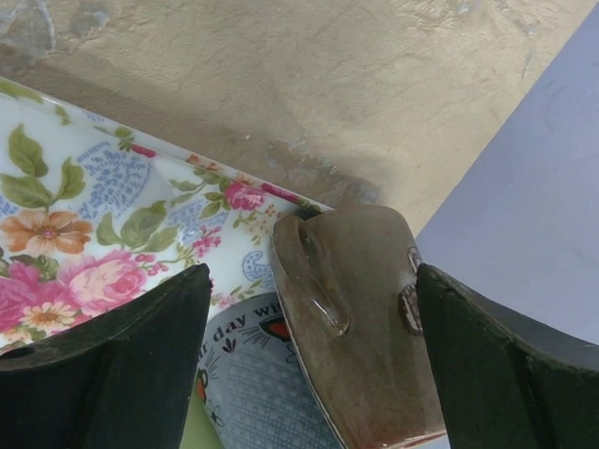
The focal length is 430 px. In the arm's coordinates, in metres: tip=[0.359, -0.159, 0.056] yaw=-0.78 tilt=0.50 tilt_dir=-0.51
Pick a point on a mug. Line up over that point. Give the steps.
Mug: pixel (373, 342)
Spot straight below the gripper: (296, 273)
Offset right in the image ≈ 0.014 m
Offset up in the image ≈ -0.011 m
Image right, in the arm's axes = (cos(yaw), sin(yaw)) = (cos(-0.78), sin(-0.78)) = (0.711, -0.703)
Image up, in the arm's axes = (-sin(yaw), cos(yaw)) = (0.703, 0.711)
Move = offset right * image right + offset up * image up = 0.014 * (0.711, -0.703) + (-0.011) * (0.703, 0.711) = (0.002, -0.018) m
New position = tip + move = (0.359, -0.159) + (0.002, -0.018) = (0.361, -0.177) m
Distance to move = sqrt(0.002^2 + (-0.018)^2) = 0.018 m
Lined up to begin with (within 0.02 m)? 0.018 < 0.02, so yes
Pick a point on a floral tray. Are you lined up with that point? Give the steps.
Floral tray: pixel (42, 225)
Spot straight below the gripper: (296, 273)
Offset right in the image ≈ -0.073 m
Offset up in the image ≈ 0.027 m
Image right, in the arm's axes = (cos(yaw), sin(yaw)) = (cos(-0.78), sin(-0.78)) = (0.711, -0.703)
Image up, in the arm's axes = (-sin(yaw), cos(yaw)) = (0.703, 0.711)
Move = offset right * image right + offset up * image up = -0.073 * (0.711, -0.703) + 0.027 * (0.703, 0.711) = (-0.033, 0.071) m
New position = tip + move = (0.359, -0.159) + (-0.033, 0.071) = (0.326, -0.088) m
Distance to move = sqrt((-0.033)^2 + 0.071^2) = 0.078 m
Lined up (within 0.02 m)? 0.078 >= 0.02, so no
